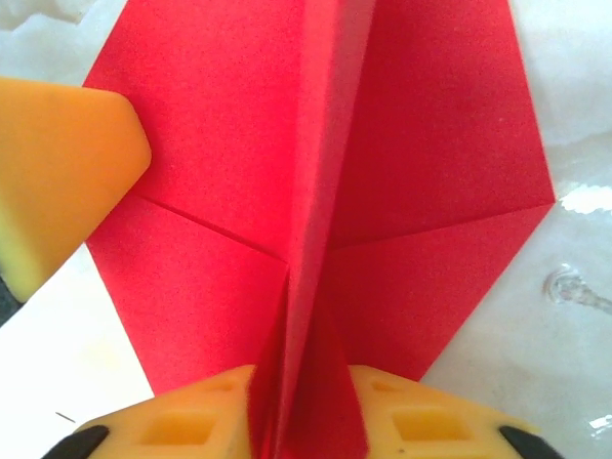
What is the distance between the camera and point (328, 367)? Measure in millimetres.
77 millimetres
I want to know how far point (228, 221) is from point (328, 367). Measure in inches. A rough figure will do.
2 inches
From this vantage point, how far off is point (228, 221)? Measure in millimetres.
102 millimetres
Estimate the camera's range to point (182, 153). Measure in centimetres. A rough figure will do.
10 centimetres
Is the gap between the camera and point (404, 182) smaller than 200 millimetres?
yes
